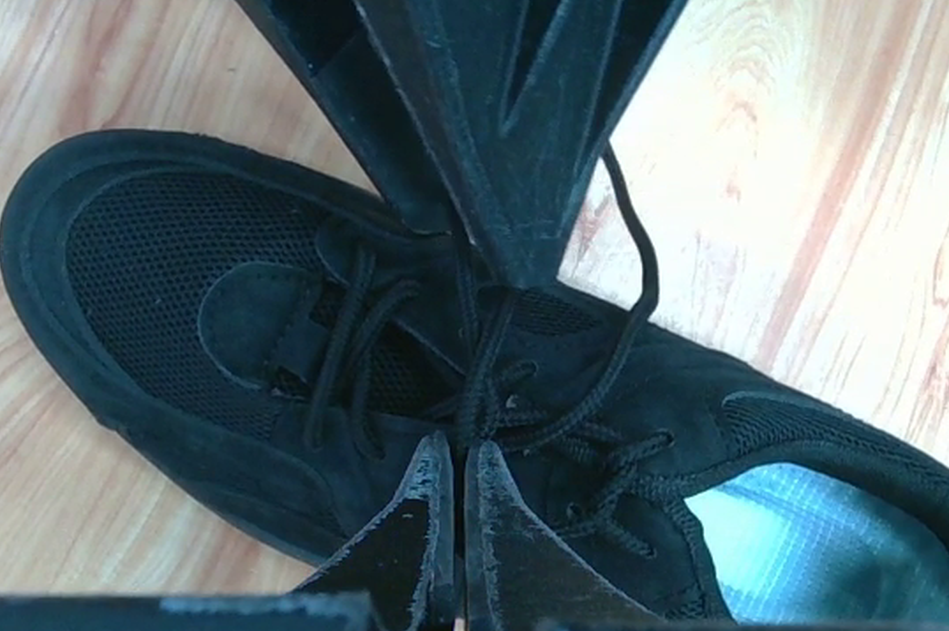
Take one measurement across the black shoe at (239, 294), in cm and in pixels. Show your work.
Physical size ≈ 8.1 cm
Edges: (125, 437), (332, 180)
Apparent size = √((332 − 125)² + (437 − 180)²) = 330 px
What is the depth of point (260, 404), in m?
0.172
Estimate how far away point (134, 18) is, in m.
0.239
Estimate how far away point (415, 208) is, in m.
0.169
